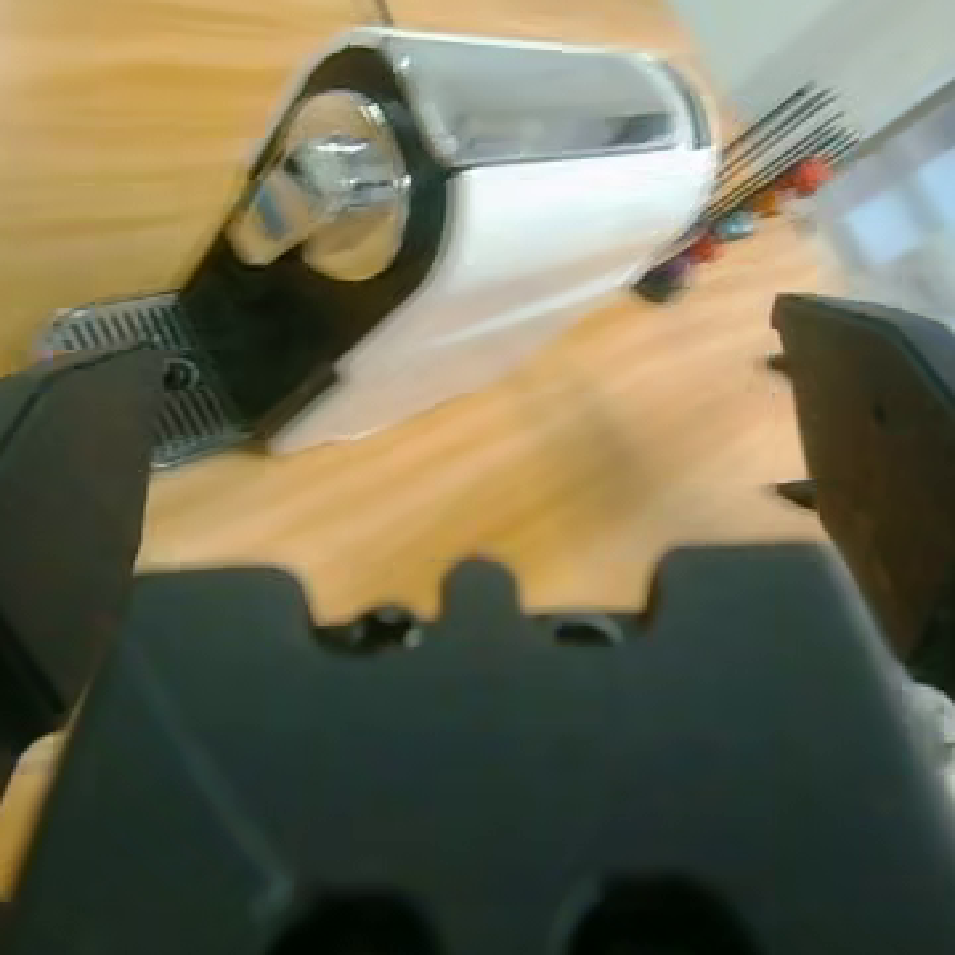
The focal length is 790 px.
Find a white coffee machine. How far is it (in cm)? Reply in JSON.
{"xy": [449, 192], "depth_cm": 25.4}
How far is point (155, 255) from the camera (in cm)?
42.2
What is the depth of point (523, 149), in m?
0.276
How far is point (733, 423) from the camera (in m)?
0.722
